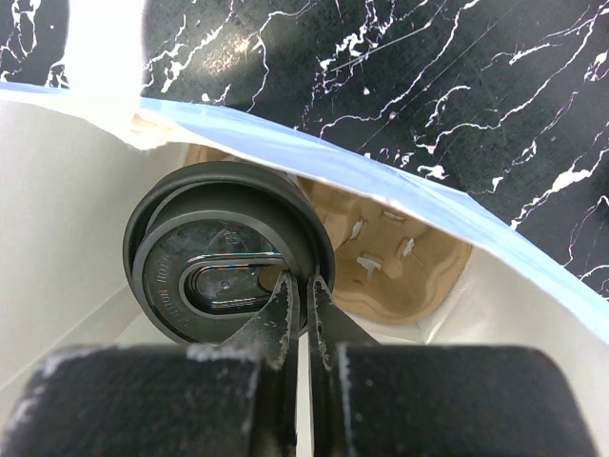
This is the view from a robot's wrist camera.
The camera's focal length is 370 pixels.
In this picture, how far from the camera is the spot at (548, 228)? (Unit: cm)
29.8 centimeters.

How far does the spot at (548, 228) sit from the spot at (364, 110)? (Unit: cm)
17.6 centimeters.

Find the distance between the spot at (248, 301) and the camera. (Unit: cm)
16.9 centimeters.

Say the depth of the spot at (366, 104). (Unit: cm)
28.4 centimeters.

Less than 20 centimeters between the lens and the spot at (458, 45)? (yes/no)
No.

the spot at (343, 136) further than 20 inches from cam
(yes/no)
No.

